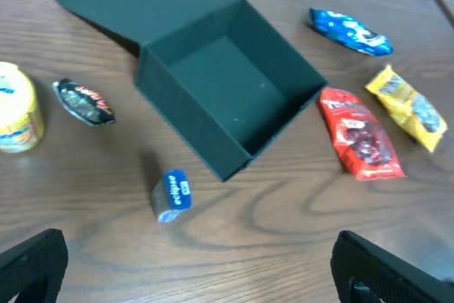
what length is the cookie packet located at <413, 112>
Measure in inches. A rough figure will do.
6 in.
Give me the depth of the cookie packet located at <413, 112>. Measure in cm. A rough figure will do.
53 cm.
